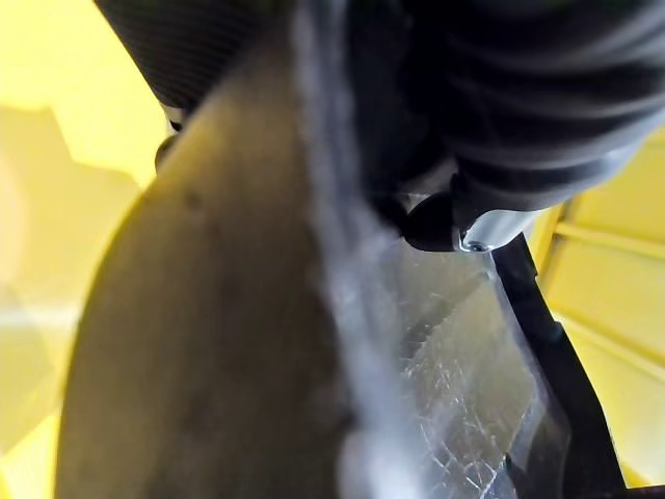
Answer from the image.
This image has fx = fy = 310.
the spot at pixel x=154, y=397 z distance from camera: 7 cm.
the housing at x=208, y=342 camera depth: 7 cm.
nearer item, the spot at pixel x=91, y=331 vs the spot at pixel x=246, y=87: The spot at pixel x=246, y=87.
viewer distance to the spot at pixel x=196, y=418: 6 cm.
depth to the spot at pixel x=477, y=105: 4 cm.
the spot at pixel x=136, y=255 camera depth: 8 cm.
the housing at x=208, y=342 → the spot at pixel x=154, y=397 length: 2 cm.
